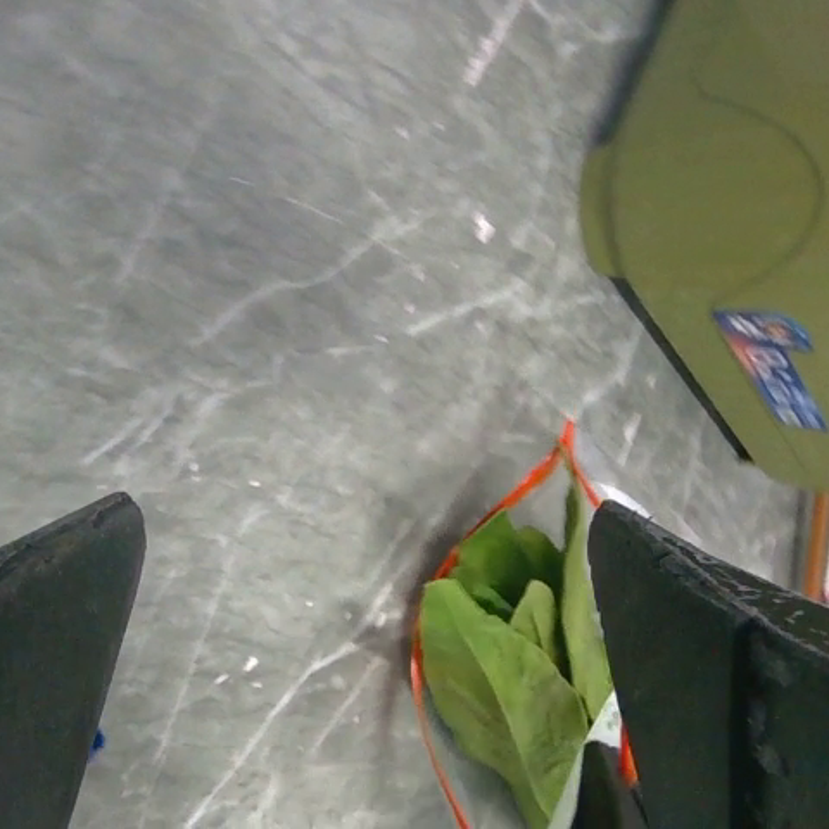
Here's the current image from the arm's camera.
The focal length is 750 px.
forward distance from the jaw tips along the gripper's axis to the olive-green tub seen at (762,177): 20.5 centimeters
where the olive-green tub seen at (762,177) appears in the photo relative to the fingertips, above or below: above
